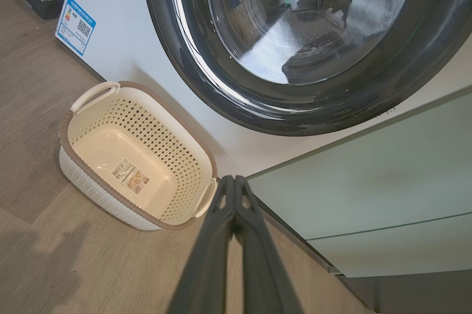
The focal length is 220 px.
Between the basket and the washing machine, the one that comes first in depth is the washing machine.
The real width of the basket is roughly 0.300 m.
